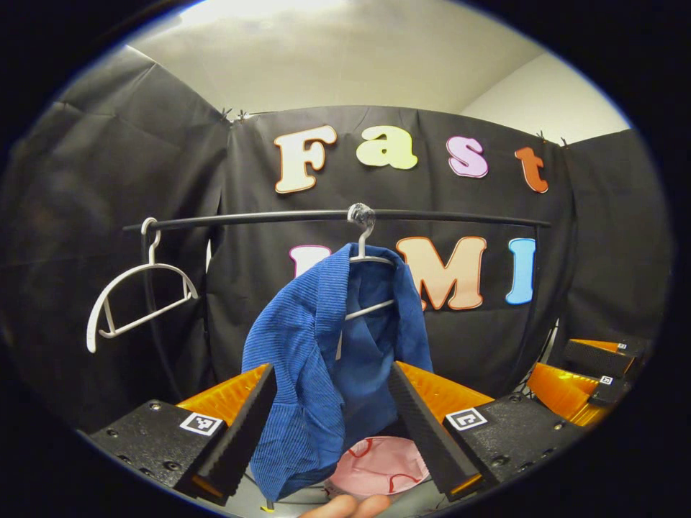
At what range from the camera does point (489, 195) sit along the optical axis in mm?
774

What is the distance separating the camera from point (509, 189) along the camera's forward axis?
745mm

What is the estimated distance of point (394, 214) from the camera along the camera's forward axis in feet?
1.169

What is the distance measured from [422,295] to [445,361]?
1.068ft

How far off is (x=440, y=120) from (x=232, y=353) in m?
1.433

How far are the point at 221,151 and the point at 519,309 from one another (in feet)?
4.704

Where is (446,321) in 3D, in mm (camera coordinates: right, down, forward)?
(370, 252, 751)

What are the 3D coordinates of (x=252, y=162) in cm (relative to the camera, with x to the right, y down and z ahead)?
(-40.1, -48.4, 87.0)

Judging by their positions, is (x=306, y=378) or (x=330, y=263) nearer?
(x=306, y=378)

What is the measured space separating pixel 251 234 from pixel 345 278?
674 mm

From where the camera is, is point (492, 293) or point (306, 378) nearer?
point (306, 378)

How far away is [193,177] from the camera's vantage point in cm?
65.2

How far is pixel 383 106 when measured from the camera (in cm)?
81.5

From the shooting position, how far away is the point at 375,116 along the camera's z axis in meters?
0.820

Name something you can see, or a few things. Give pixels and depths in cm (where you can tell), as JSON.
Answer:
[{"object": "black clothes rail", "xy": [330, 216], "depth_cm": 34.0}, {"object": "bare white hanger", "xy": [136, 302]}]

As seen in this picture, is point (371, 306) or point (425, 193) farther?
point (425, 193)

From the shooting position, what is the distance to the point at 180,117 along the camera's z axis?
51.1cm

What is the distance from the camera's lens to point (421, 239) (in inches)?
29.28
